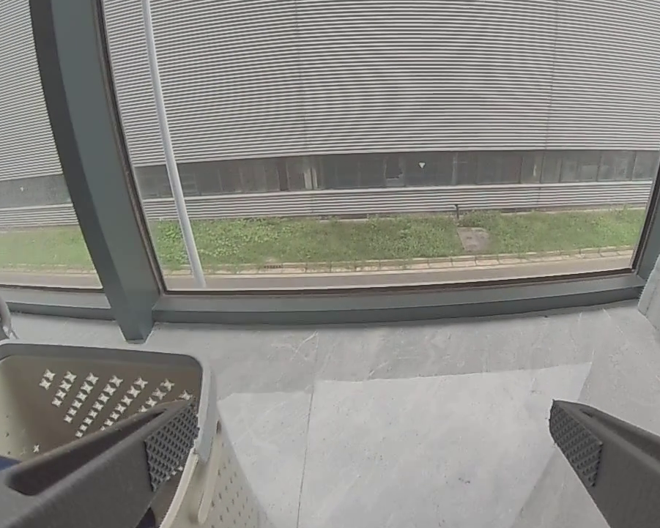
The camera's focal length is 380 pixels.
Less than 150 centimetres from the camera: is that where point (90, 326) is?
Answer: yes
Less than 74 centimetres from the camera: is that where point (224, 267) is?
Answer: no
Less than 55 centimetres from the camera: is that where point (348, 398) is?
Answer: no
Less than 50 centimetres from the camera: is that where point (181, 86) is?
Answer: no
Less than 40 centimetres from the camera: is that where point (475, 482) is?
Answer: no
Less than 140 centimetres from the camera: is that where point (428, 97) is?
Answer: yes
Let me know the depth of point (653, 285).
Answer: approx. 77.4 centimetres
